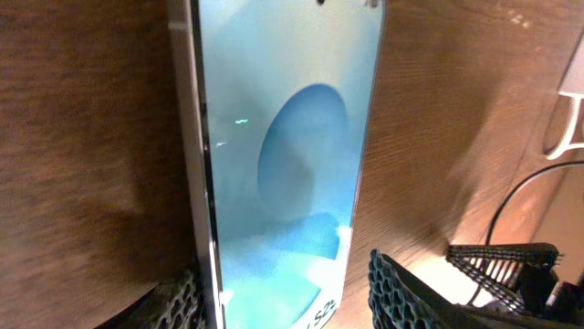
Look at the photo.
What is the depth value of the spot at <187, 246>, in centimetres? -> Roughly 9 centimetres.
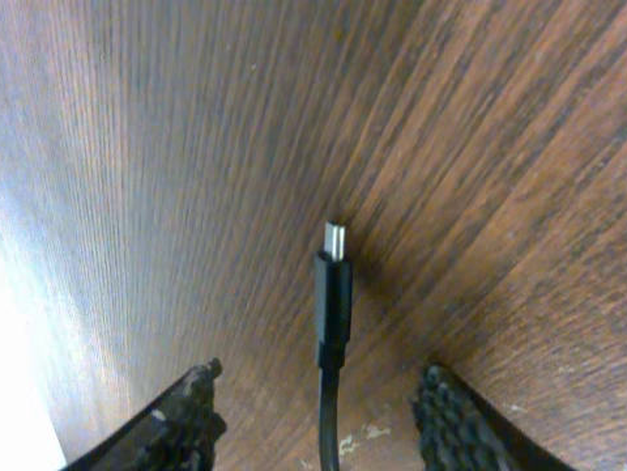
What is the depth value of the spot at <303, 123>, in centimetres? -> Roughly 9 centimetres.
